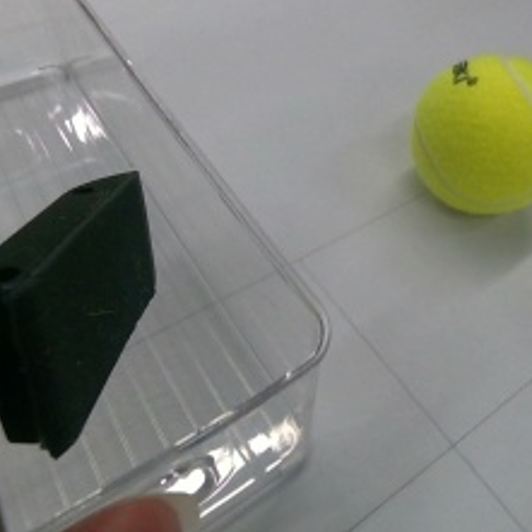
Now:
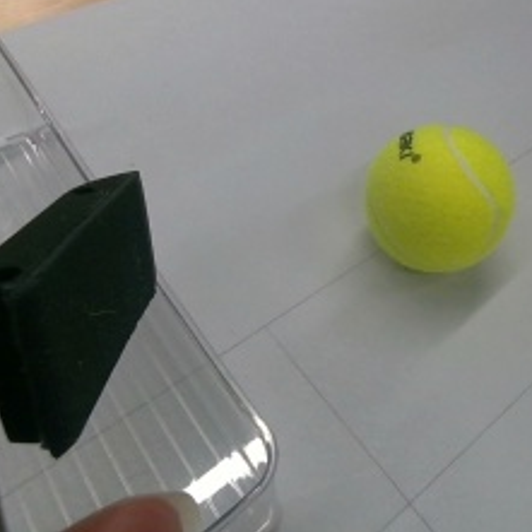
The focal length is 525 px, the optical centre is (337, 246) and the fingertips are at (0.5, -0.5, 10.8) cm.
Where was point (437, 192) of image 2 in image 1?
[495, 115]
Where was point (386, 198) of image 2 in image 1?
[437, 124]
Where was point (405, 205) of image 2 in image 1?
[459, 129]
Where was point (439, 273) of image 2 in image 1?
[488, 214]
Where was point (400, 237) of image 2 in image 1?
[451, 167]
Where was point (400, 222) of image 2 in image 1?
[452, 149]
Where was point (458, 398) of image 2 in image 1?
[507, 343]
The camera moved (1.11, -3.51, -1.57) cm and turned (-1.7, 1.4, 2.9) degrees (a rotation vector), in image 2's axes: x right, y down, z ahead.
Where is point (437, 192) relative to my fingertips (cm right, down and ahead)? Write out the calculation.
Same point in image 1: (495, 115)
Lens distortion: small
Without the rotation = (495, 115) rotated by (1.7, -1.4, -2.9) degrees = (475, 92)
Parallax in y = 92 - 192 = -100 px
Pixels from centre = 92 - 246 = -154 px
Depth = (focal length * move down - pixels from centre * move ahead) / parallax = (525 * (-3.51) - (-154) * (-1.57)) / (-100) = (-1842.75 - 241.78) / (-100) = -2084.53 / (-100) = 20.8 cm
Right of the camera = (x - centre x) * depth / focal length = (437 - 337) * 20.8 / 525 = 4.0 cm
Down from the camera = (y - centre y) * depth / focal length = (192 - 246) * 20.8 / 525 = -2.1 cm
Offset = (right, down, depth) - fingertips = (4.0, -2.1, 20.8) - (0.5, -0.5, 10.8) = (3.5, -1.6, 10.0) cm
If I closed now, would that point be between the fingertips? no
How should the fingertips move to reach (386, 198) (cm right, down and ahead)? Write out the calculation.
Same point in image 1: (437, 124)
Lens distortion: small
Without the rotation = (437, 124) rotated by (1.7, -1.4, -2.9) degrees = (418, 103)
Parallax in y = 103 - 198 = -95 px
Pixels from centre = 103 - 246 = -143 px
Depth = (focal length * move down - pixels from centre * move ahead) / parallax = (525 * (-3.51) - (-143) * (-1.57)) / (-95) = (-1842.75 - 224.51) / (-95) = -2067.26 / (-95) = 21.8 cm
Right of the camera = (x - centre x) * depth / focal length = (386 - 337) * 21.8 / 525 = 2.0 cm
Down from the camera = (y - centre y) * depth / focal length = (198 - 246) * 21.8 / 525 = -2.0 cm
Offset = (right, down, depth) - fingertips = (2.0, -2.0, 21.8) - (0.5, -0.5, 10.8) = (1.5, -1.5, 11.0) cm
If I closed now, would that point be between the fingertips? no
